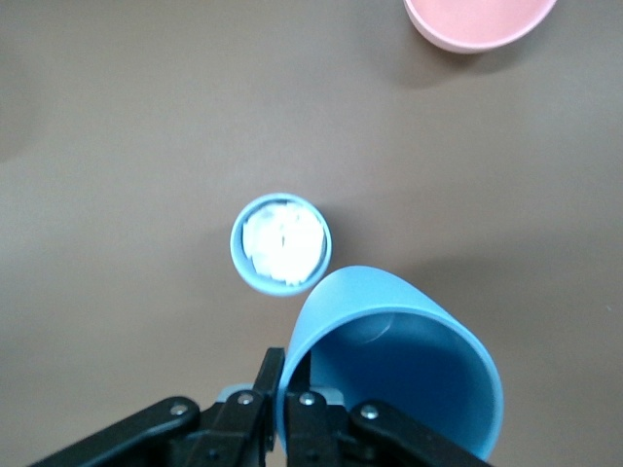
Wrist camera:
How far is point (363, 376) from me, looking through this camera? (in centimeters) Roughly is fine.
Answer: 21 cm, roughly.
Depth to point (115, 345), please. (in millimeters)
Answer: Maybe 427 mm.
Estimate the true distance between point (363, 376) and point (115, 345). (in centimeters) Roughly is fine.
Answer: roughly 34 cm
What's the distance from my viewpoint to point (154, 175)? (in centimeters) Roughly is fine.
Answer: It's about 41 cm away.
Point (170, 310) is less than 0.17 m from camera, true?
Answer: No
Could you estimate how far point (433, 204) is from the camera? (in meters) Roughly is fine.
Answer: Maybe 0.39 m.
